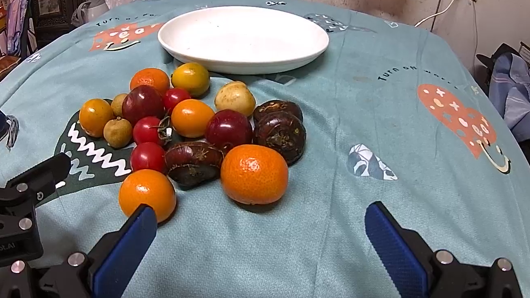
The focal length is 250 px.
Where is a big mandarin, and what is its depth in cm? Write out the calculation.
Pixel: (254, 174)
Endpoints: (220, 174), (288, 174)
Size in pixels = 288 − 220 = 68 px
True size ≈ 4.4 cm
Depth = focal length × true size / size in pixels = 250 × 4.4 / 68 = 16.2 cm
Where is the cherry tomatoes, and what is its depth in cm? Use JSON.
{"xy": [148, 130], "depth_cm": 19.4}
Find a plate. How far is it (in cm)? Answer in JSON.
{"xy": [243, 41], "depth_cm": 38.2}
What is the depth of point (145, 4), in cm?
56.0
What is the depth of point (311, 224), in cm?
16.1
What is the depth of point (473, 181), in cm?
18.1
